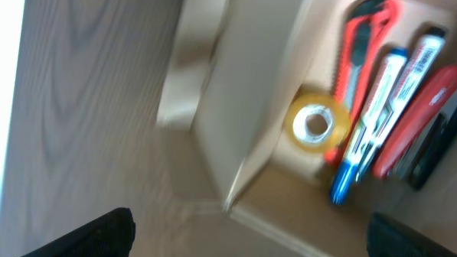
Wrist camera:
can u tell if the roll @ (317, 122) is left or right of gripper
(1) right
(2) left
1
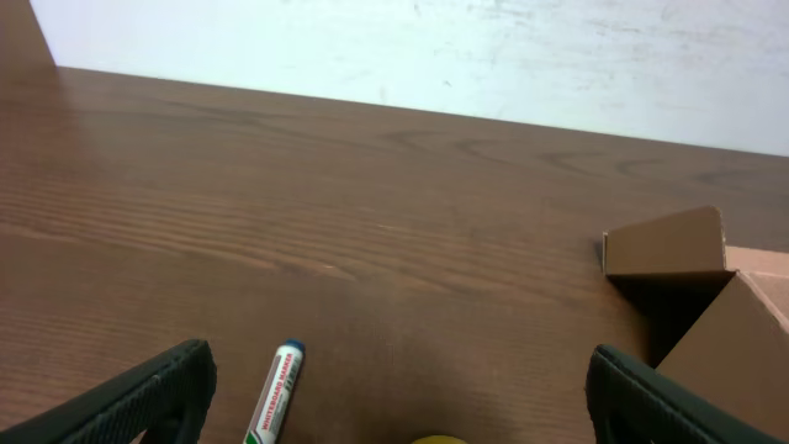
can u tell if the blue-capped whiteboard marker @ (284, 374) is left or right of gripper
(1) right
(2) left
2
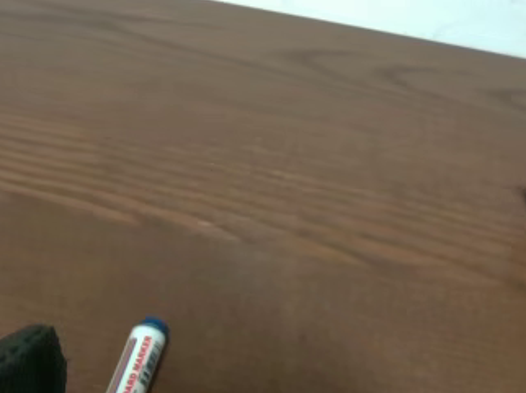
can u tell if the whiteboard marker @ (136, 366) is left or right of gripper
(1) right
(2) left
2
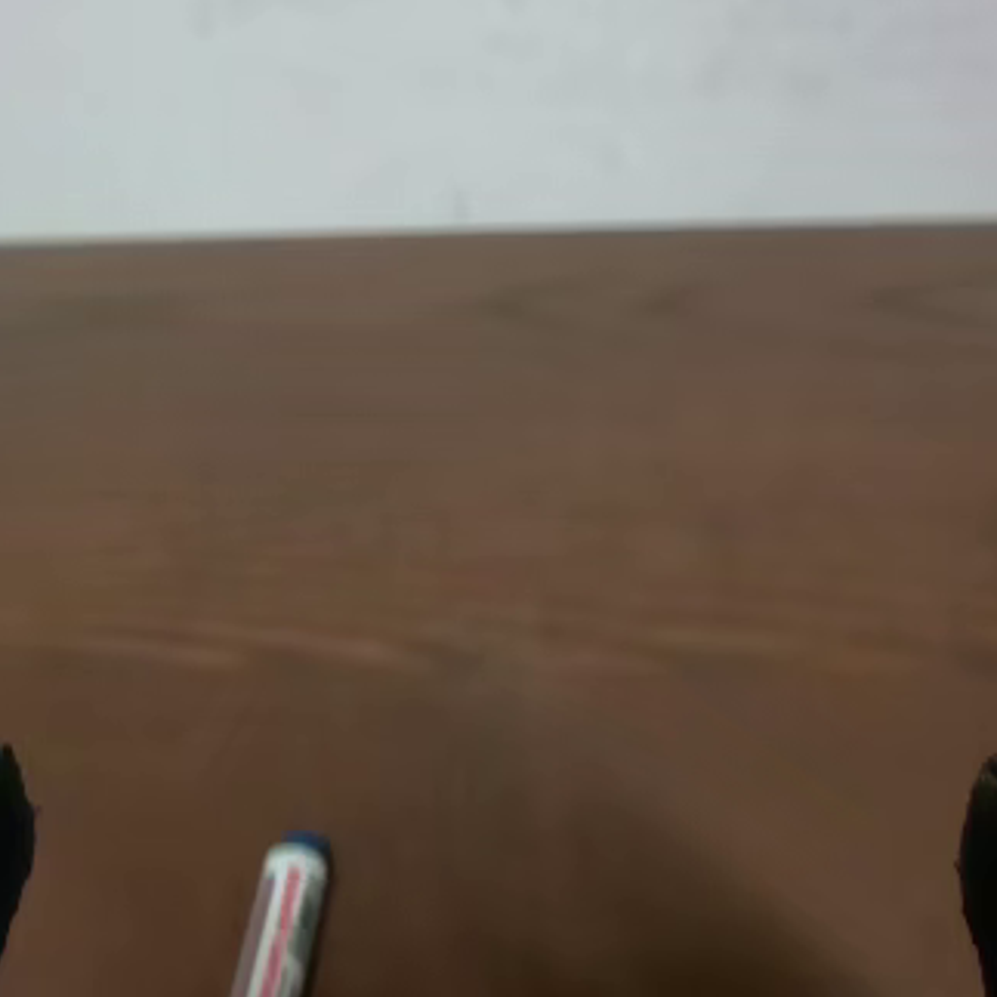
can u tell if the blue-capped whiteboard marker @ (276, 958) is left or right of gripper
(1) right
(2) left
2
